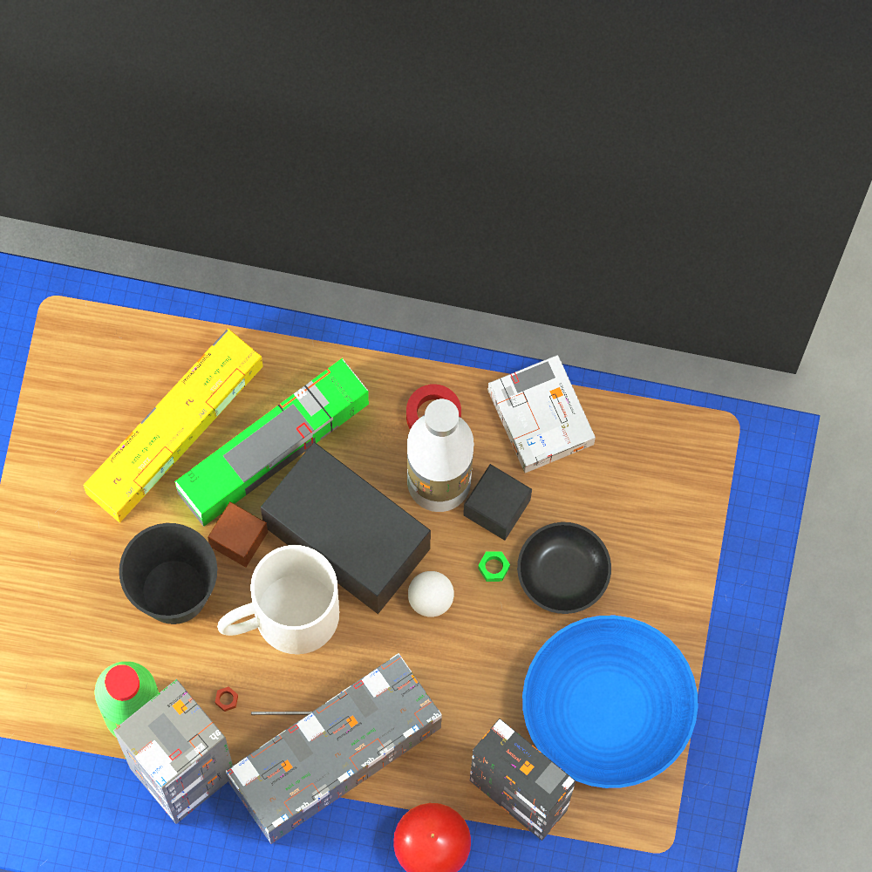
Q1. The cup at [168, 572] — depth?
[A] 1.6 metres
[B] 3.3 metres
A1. B

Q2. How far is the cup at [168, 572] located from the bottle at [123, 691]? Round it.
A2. 0.2 metres

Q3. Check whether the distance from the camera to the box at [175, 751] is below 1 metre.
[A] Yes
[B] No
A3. B

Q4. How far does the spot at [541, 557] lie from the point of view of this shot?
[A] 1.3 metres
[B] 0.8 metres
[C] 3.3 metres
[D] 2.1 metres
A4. C

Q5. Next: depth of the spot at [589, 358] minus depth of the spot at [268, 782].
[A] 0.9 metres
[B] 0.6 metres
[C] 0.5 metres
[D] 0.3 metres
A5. A

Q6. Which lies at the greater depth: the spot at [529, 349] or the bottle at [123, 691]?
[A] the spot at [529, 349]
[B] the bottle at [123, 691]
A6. A

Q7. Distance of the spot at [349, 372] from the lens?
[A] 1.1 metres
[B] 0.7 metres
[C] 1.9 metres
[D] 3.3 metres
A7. D

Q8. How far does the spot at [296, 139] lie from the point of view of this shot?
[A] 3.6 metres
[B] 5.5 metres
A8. A

